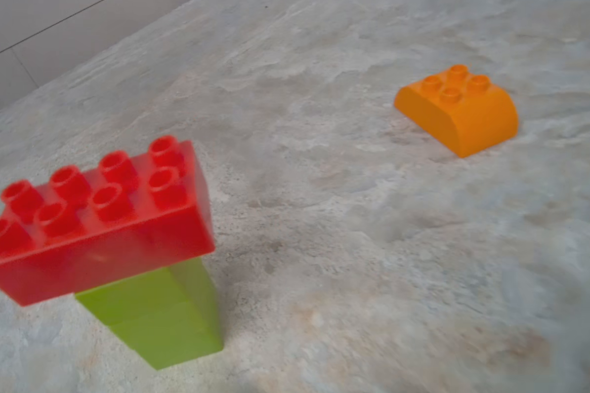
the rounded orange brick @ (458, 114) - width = 5.3 centimetres
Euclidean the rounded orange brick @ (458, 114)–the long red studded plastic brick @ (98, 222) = 17.9 centimetres
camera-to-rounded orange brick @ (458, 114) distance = 17.3 centimetres
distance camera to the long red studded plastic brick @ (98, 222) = 8.8 centimetres
